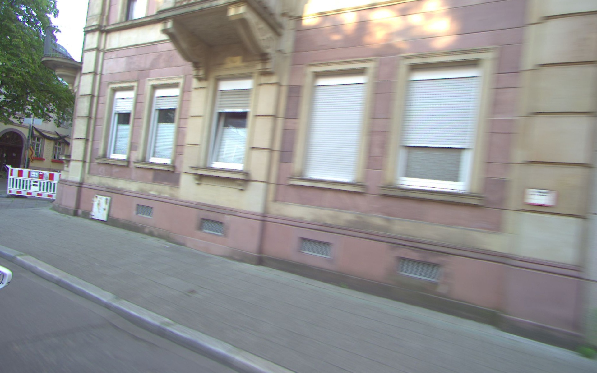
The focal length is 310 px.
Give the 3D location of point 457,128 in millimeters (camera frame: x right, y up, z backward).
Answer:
(2382, 967, -4627)

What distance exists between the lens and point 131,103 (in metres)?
8.19

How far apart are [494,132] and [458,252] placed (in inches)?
66.2

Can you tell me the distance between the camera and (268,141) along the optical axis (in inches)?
226

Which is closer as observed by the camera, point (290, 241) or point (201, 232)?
point (290, 241)

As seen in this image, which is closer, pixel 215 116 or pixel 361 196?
pixel 361 196

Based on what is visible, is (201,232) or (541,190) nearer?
(541,190)

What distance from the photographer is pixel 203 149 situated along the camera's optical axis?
6500 millimetres

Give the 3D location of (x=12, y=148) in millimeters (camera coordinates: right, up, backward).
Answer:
(-26794, 4215, -28645)

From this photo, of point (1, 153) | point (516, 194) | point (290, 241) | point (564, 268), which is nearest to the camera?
point (564, 268)

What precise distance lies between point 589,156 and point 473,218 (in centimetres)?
141

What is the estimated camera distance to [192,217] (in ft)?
21.0

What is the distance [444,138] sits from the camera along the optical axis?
15.3 ft

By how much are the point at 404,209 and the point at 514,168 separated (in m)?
1.51

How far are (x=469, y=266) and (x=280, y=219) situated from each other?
10.1 feet

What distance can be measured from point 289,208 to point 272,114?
5.70 feet

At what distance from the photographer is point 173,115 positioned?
8736 millimetres

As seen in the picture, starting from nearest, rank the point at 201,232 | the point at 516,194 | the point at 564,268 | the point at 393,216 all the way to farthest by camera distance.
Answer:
the point at 564,268 < the point at 516,194 < the point at 393,216 < the point at 201,232

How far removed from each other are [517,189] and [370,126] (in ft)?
7.29

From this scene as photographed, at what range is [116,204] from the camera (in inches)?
307

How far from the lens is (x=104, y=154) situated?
8.43m

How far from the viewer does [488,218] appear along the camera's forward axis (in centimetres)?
423

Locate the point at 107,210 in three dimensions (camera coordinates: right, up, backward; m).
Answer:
(-4.93, -0.39, -7.88)
